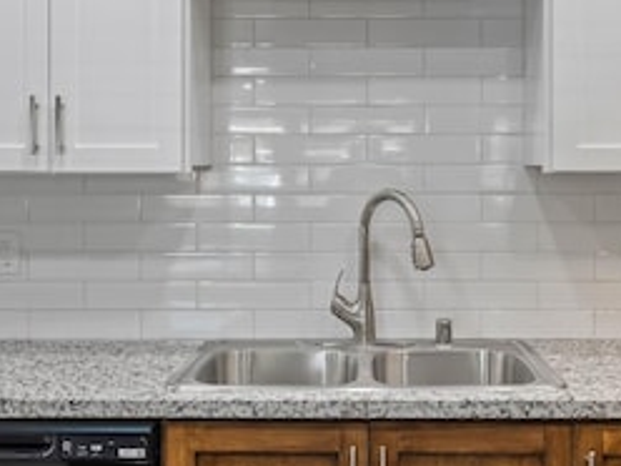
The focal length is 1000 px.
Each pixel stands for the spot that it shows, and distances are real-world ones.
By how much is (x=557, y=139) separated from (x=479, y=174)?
34cm

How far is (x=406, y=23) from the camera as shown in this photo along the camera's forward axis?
257cm

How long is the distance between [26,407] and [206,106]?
895 mm

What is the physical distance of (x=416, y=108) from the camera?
2.58 metres

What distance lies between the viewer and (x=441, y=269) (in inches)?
102

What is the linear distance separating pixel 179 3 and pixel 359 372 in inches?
38.7

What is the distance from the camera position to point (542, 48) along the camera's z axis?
7.63 ft

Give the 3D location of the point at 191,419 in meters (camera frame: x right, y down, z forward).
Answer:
(-0.23, 0.36, 1.99)

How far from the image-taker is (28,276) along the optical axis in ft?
8.76

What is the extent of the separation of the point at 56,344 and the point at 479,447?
1184 millimetres

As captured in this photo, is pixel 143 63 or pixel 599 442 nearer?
pixel 599 442

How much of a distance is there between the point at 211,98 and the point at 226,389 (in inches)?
34.1

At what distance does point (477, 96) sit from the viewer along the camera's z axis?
2.57 meters

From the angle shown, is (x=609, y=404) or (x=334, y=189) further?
(x=334, y=189)

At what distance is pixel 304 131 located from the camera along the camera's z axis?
2598 millimetres

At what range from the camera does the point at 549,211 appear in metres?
2.57

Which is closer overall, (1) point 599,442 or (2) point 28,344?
(1) point 599,442

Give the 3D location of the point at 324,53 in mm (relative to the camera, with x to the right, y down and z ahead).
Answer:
(37, -468, 2585)

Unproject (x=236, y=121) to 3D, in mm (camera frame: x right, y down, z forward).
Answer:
(-191, -292, 2604)

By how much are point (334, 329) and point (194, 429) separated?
71 centimetres

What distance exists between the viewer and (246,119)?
8.55 feet
